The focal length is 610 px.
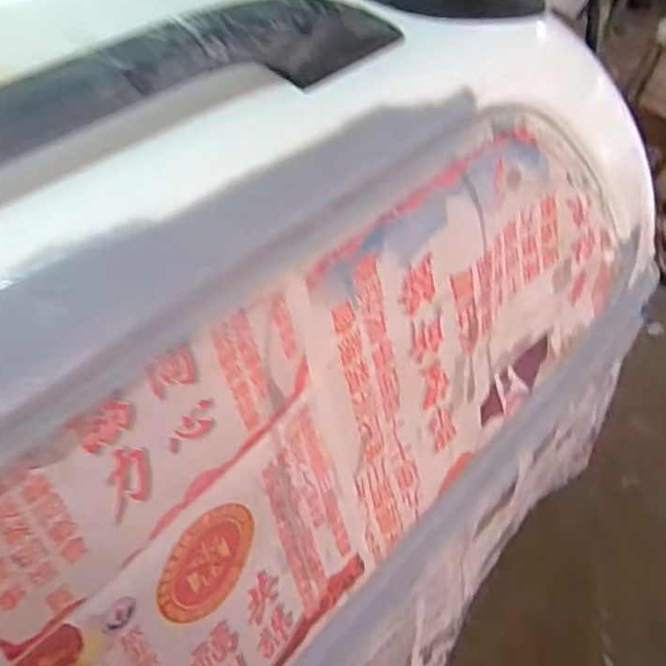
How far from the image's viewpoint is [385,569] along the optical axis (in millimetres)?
747

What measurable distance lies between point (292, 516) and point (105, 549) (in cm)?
20.4

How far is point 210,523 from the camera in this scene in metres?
0.490

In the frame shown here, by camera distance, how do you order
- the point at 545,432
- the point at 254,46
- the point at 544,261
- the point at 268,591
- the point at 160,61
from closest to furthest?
1. the point at 160,61
2. the point at 254,46
3. the point at 268,591
4. the point at 544,261
5. the point at 545,432

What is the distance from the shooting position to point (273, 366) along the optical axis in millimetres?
493

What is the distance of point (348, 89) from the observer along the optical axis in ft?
1.632

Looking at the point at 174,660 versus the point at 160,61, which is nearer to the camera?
the point at 160,61

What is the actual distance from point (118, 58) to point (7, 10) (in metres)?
0.210

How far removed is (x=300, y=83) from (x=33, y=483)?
0.356 meters

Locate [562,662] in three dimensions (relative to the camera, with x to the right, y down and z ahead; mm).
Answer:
(677, 978, 2213)

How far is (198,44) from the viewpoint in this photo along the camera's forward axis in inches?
15.80

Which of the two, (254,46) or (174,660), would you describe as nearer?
(254,46)

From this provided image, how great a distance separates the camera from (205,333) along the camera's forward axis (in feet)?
1.405

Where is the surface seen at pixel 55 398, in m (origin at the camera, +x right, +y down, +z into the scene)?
(-0.169, 0.038, 0.359)

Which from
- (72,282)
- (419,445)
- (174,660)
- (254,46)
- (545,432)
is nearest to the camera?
(72,282)

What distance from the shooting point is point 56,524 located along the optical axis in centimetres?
38.8

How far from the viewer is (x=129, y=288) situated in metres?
0.376

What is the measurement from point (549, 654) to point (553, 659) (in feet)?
0.056

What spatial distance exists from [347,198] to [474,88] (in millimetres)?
209

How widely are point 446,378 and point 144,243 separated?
42.8 centimetres

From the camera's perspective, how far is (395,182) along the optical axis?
536 mm

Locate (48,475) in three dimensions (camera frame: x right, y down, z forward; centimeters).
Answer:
(-17.6, 8.6, 37.3)

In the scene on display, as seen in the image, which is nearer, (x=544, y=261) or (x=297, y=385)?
(x=297, y=385)
